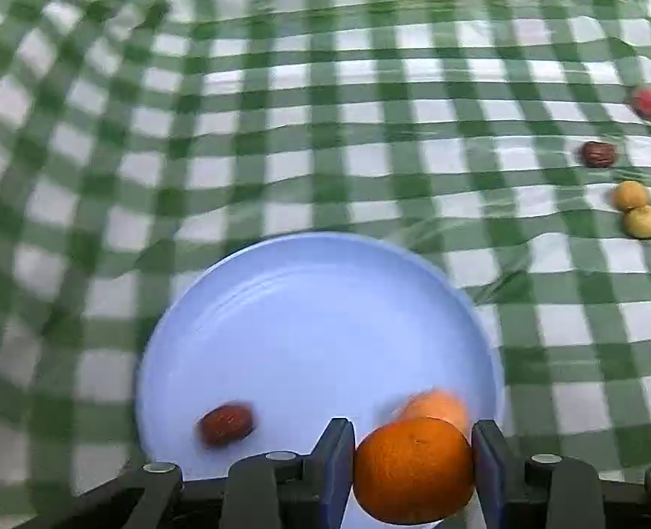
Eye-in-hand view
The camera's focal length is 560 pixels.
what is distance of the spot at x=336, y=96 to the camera I'd say 48.1 centimetres.
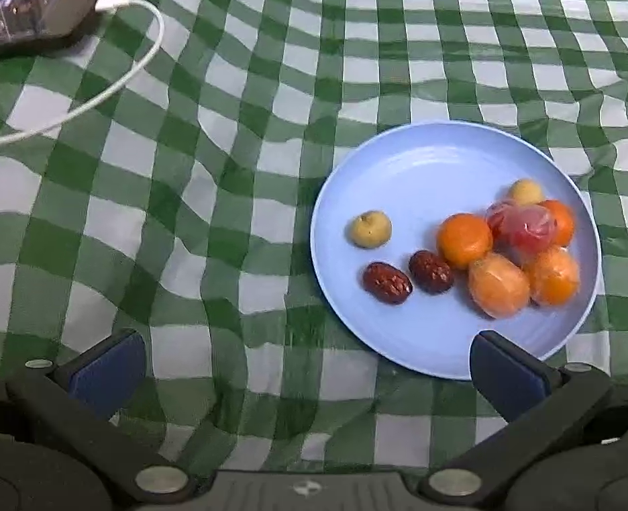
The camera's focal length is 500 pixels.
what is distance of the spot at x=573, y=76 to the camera I'd say 41.2 centimetres.
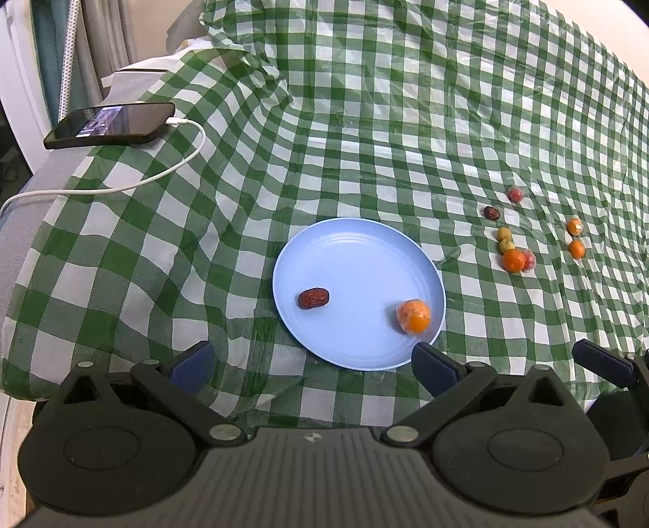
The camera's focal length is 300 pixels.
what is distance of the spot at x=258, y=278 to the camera I'd say 34.2 centimetres.
